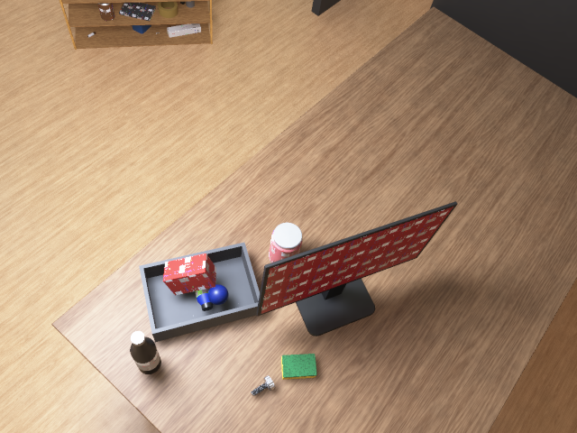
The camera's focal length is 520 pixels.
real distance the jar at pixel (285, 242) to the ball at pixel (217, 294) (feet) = 0.8
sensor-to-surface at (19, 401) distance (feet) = 6.8
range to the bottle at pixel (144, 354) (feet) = 4.1
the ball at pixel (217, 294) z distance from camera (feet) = 4.7
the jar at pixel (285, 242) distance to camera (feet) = 4.8
